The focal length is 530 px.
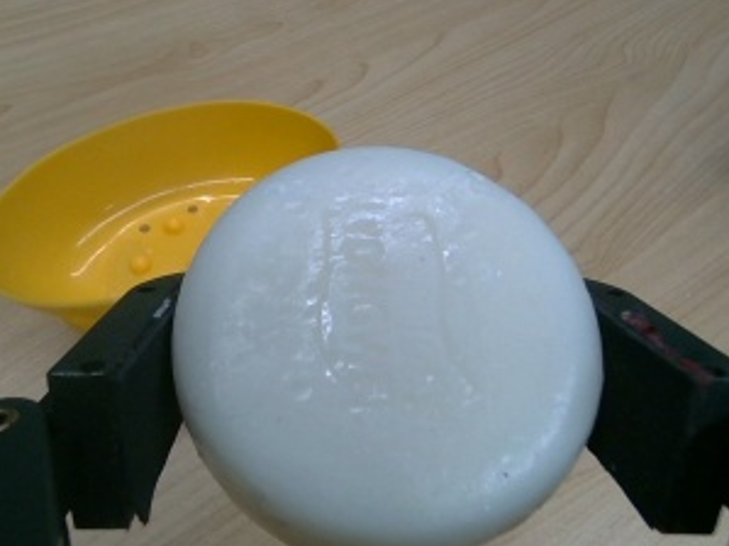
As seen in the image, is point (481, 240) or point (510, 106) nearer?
point (481, 240)

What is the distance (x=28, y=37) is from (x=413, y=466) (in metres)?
0.331

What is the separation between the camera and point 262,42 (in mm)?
313

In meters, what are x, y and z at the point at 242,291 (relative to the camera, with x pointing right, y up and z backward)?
(-0.017, -0.003, -0.074)

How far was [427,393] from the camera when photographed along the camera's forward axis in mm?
70

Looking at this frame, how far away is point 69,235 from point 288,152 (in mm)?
88

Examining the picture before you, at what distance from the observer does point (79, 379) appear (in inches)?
2.45

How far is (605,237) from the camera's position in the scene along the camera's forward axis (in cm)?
27.4

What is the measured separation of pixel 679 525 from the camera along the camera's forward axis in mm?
74

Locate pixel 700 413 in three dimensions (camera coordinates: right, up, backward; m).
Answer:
(0.042, -0.018, -0.070)

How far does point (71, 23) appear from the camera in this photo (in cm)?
29.5

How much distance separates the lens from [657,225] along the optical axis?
28.5cm

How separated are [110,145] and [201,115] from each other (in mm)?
35

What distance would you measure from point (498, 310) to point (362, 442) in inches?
1.04

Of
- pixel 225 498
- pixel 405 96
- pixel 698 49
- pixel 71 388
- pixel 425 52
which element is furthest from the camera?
pixel 698 49

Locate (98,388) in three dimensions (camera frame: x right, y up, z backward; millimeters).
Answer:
(-33, -14, -62)

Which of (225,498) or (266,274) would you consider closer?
(266,274)

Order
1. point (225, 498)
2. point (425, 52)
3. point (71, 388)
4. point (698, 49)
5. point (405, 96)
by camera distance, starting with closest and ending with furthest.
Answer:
point (71, 388), point (225, 498), point (405, 96), point (425, 52), point (698, 49)

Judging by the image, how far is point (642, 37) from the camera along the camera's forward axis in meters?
0.384

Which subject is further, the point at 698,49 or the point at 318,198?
the point at 698,49

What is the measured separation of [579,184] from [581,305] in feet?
0.764

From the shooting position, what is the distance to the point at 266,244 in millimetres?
77

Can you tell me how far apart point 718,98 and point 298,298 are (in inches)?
15.17
